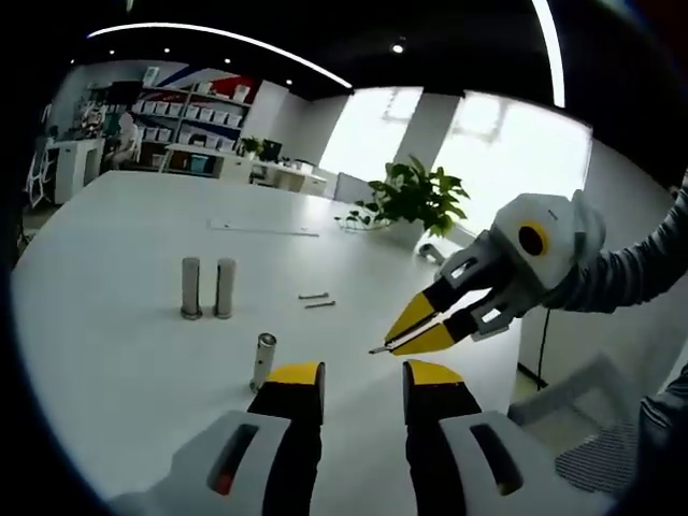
How far is the surface at (280, 99) from where the picture was taken?
(A) 427 centimetres
(B) 4163 centimetres
(C) 1949 centimetres
(D) 912 centimetres
A
Is the distance from the camera to the surface at (385, 98) smaller than the distance from the camera to the surface at (347, 414)?
(A) No
(B) Yes
A
So how far away from us is the surface at (524, 111) in this picture?
(A) 286 centimetres
(B) 176 centimetres
B
What is the distance between the camera and the surface at (311, 273)?
(A) 9 centimetres
(B) 40 centimetres
(C) 24 centimetres
(D) 15 centimetres
B
Of the surface at (290, 349) and the surface at (529, 172), which is a longer way from the camera?
(A) the surface at (529, 172)
(B) the surface at (290, 349)
A
Estimate, in the real 3D scene, the distance from the surface at (529, 172) to the surface at (311, 273).
(A) 1240 centimetres
(B) 267 centimetres
(C) 575 centimetres
B
